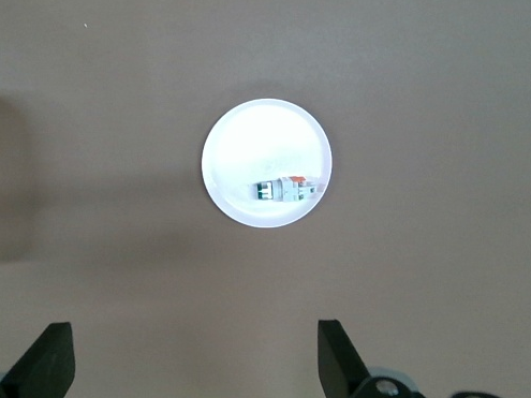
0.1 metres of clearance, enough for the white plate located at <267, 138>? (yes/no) No
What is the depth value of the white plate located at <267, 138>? 59.7 centimetres
